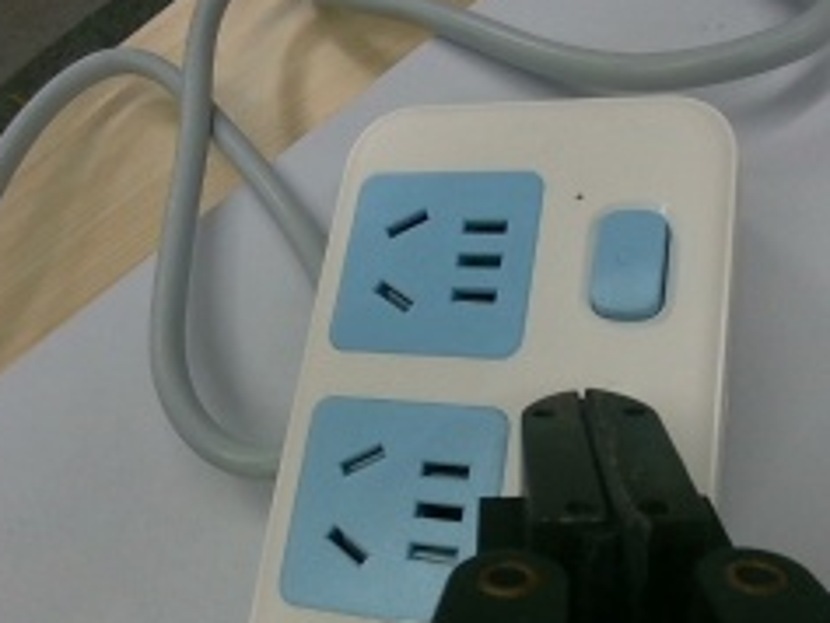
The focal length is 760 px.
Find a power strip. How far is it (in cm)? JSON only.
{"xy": [530, 253], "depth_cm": 12.6}
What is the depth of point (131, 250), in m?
0.215
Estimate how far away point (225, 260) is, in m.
0.178
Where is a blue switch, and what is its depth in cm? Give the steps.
Position in the image: (632, 236)
Endpoints: (593, 266), (667, 266)
Apparent size = 667 − 593 = 74 px
Actual size ≈ 1.2 cm
Distance from the camera = focal length × actual size / apparent size = 760 × 1.2 / 74 = 12.3 cm
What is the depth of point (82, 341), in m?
0.183
